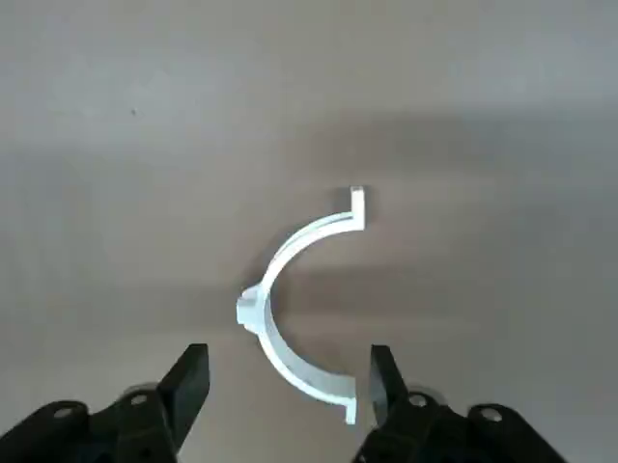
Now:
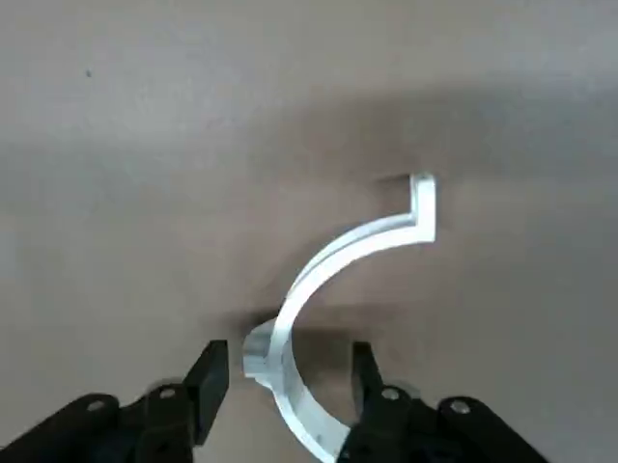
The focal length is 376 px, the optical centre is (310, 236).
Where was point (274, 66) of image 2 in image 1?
[265, 109]
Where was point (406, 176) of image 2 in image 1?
[348, 185]
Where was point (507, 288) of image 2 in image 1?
[417, 262]
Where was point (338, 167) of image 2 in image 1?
[306, 177]
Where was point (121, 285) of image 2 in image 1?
[147, 257]
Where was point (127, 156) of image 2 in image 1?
[159, 164]
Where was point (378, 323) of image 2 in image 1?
[331, 285]
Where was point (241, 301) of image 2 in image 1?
[236, 269]
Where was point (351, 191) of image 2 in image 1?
[315, 194]
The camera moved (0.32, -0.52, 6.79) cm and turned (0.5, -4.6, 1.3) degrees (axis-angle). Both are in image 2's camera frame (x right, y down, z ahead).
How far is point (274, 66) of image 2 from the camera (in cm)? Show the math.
Same point in image 1: (265, 109)
Lens distortion: small
Corrected for the turn = (265, 109) rotated by (-0.5, 4.6, -1.3) degrees = (293, 114)
Shift in y = 114 − 66 = 48 px
Pixels from centre = 114 − 236 = -122 px
Depth = (focal length × move down − pixels from centre × move ahead) / shift = (376 × (-0.52) − (-122) × 6.79) / 48 = (-195.52 − (-828.38)) / 48 = 632.86 / 48 = 13.2 cm
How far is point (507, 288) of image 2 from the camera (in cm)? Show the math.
Same point in image 1: (417, 262)
Lens distortion: small
Corrected for the turn = (417, 262) rotated by (-0.5, 4.6, -1.3) degrees = (451, 263)
Shift in x = 451 − 507 = -56 px
Pixels from centre = 451 − 310 = 141 px
Depth = (focal length × move right − pixels from centre × move ahead) / shift = (376 × 0.32 − 141 × 6.79) / (-56) = (120.32 − 957.39) / (-56) = -837.07 / (-56) = 14.9 cm
